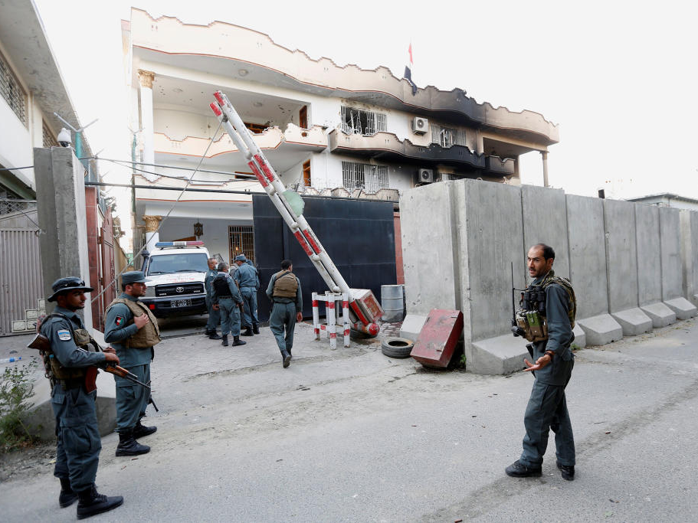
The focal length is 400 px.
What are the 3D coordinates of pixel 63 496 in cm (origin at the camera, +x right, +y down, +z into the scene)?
(-217, 178, 301)

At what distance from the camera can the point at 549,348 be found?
3.07 metres

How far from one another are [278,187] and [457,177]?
965 inches

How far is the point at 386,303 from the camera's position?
11.3 m

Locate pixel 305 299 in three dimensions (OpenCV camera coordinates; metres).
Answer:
(-1.25, 1.09, 11.49)

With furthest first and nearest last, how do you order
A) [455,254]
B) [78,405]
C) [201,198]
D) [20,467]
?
[201,198]
[455,254]
[20,467]
[78,405]

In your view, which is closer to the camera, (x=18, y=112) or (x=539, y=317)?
(x=539, y=317)

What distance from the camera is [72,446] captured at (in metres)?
2.87

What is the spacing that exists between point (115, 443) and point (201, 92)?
2114 cm

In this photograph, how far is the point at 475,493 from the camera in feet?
9.68

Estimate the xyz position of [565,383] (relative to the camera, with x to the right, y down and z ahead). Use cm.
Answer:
(165, 93, 310)

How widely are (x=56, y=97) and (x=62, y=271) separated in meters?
11.4

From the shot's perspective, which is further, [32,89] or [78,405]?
[32,89]

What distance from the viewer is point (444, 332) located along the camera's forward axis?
252 inches

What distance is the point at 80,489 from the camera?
2.86 m

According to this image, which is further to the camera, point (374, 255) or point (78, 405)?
point (374, 255)

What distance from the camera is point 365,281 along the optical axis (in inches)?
507

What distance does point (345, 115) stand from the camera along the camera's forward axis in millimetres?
25421

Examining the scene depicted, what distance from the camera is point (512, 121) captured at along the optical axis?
31.6 metres

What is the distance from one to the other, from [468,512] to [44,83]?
49.8ft

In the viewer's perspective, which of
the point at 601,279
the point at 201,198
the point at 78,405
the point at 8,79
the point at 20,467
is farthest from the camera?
the point at 201,198

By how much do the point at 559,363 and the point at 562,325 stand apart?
289 mm

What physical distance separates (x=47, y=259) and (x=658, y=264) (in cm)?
1331
